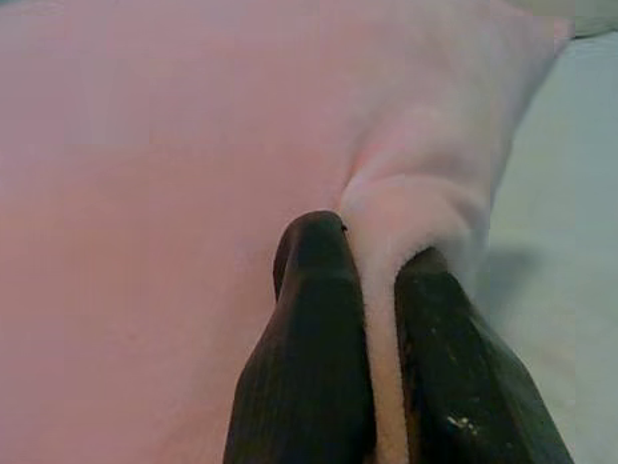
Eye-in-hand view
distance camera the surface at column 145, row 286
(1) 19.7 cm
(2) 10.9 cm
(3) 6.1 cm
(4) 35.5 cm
(2)

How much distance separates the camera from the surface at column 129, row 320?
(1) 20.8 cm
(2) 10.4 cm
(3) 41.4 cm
(2)

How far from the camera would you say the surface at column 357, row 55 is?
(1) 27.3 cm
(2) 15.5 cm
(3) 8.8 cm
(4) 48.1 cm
(2)

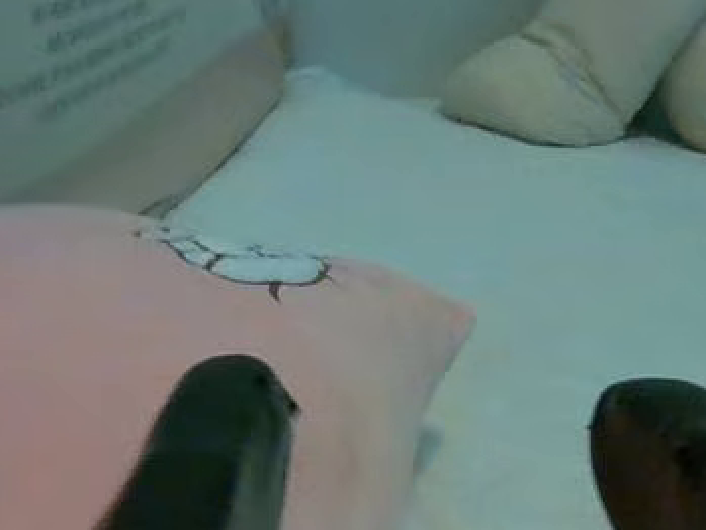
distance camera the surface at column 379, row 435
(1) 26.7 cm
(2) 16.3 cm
(1)

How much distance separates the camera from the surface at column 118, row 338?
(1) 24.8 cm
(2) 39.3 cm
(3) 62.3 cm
(1)

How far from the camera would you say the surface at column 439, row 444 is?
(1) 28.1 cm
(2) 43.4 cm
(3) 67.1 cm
(2)

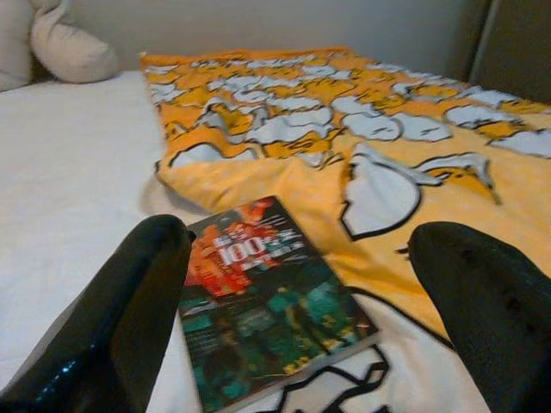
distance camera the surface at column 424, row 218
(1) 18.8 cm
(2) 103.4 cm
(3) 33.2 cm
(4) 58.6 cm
(3)

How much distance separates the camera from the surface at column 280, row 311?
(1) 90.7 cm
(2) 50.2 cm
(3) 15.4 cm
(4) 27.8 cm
(4)

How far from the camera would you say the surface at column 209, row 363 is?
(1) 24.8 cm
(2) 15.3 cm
(1)

